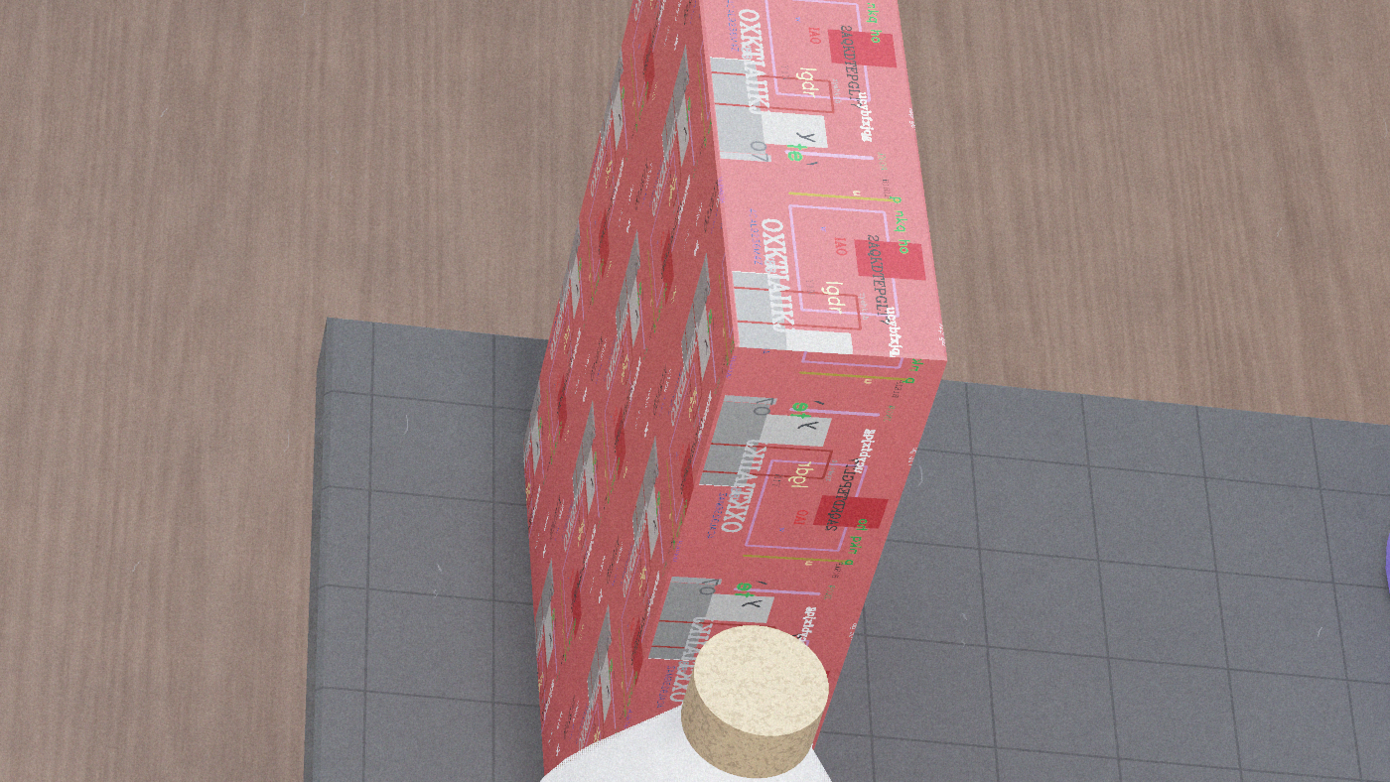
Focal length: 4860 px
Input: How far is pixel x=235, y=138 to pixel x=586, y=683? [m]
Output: Roughly 1.51 metres
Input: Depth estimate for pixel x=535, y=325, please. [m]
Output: Roughly 2.78 metres
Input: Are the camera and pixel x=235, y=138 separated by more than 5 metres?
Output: No
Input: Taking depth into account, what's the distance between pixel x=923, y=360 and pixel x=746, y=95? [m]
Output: Roughly 0.09 metres
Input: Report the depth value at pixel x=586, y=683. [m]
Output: Roughly 1.36 metres
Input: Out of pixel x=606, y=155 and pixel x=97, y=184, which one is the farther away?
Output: Pixel x=97, y=184
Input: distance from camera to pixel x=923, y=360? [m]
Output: Roughly 1.19 metres
